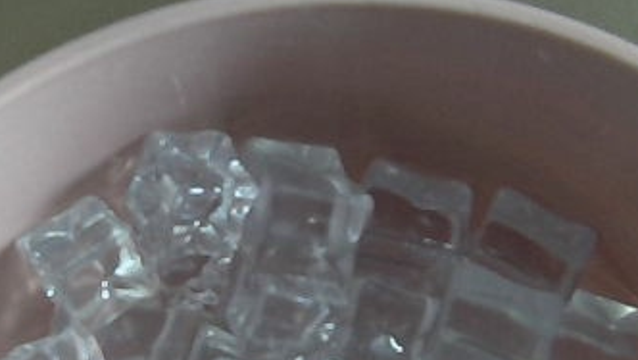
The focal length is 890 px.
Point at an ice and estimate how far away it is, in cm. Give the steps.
Position in the image: (85, 258)
Endpoints: (59, 214), (119, 313)
Size in pixels = √((119 − 59)² + (313 − 214)²) = 116 px
Physical size ≈ 2.3 cm
Distance from the camera = focal length × physical size / size in pixels = 890 × 2.3 / 116 = 17.6 cm
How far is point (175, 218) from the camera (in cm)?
17.6
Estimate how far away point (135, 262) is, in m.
0.177
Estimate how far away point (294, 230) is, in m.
0.180
